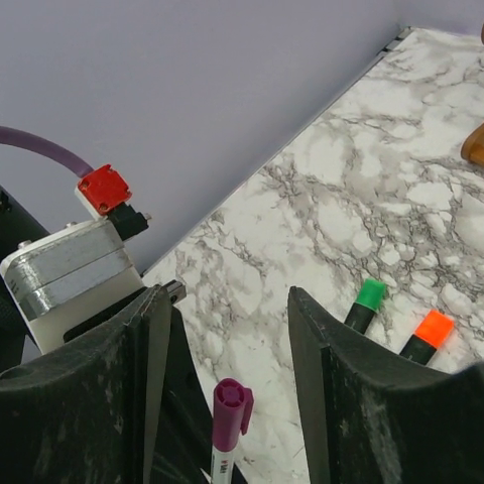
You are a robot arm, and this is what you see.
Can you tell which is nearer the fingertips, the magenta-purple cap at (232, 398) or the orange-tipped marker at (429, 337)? magenta-purple cap
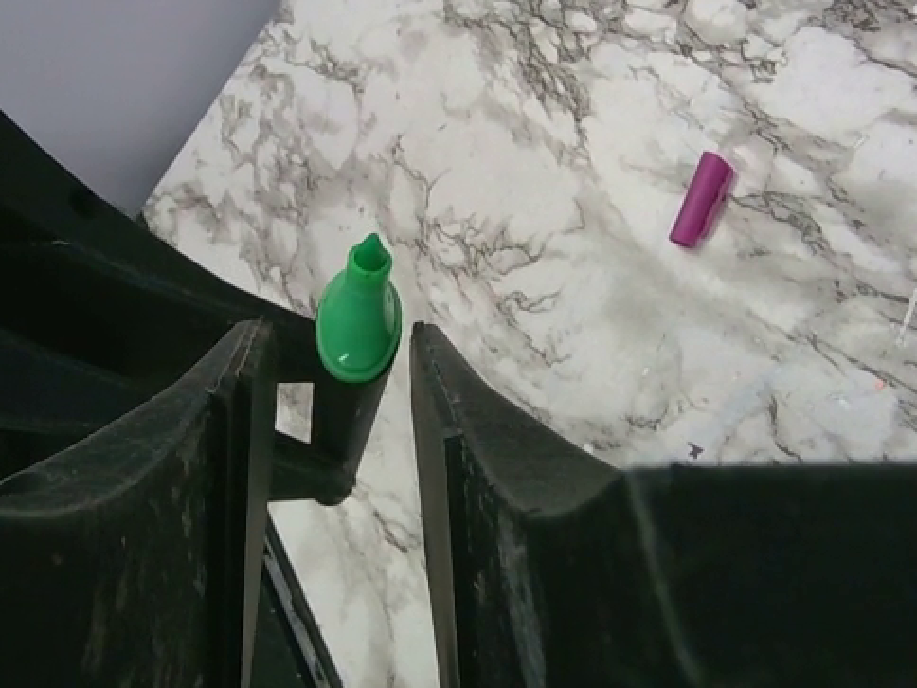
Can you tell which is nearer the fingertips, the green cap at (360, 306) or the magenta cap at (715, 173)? green cap
